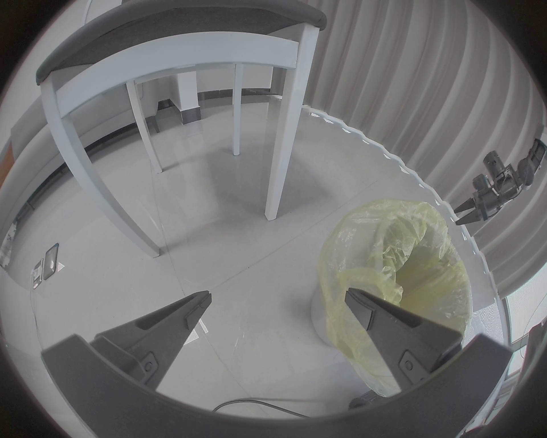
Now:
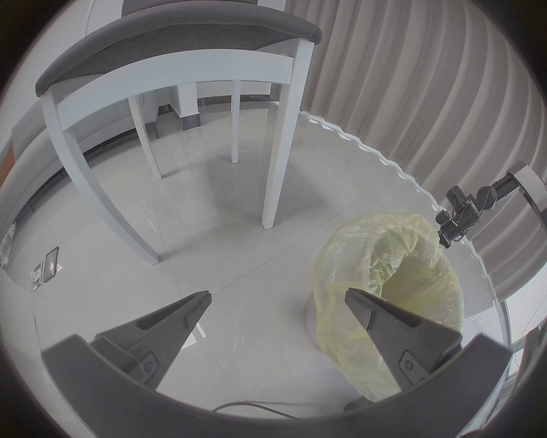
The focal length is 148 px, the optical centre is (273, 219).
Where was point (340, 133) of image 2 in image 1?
[342, 126]
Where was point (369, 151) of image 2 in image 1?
[373, 145]
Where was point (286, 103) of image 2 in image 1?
[291, 90]
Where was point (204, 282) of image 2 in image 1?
[206, 275]
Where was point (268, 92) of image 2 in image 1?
[269, 86]
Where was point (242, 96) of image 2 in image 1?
[243, 89]
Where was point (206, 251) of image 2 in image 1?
[207, 244]
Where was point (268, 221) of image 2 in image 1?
[271, 212]
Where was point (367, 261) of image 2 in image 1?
[380, 247]
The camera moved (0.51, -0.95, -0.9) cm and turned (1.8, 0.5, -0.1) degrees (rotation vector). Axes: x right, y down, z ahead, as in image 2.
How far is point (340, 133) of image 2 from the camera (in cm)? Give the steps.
Match in image 1: (342, 126)
Lens distortion: too large to triangulate
Depth by eye ≈ 122.8 cm
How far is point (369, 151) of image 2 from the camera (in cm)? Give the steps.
Match in image 1: (373, 145)
Lens distortion: too large to triangulate
Depth by eye ≈ 107.6 cm
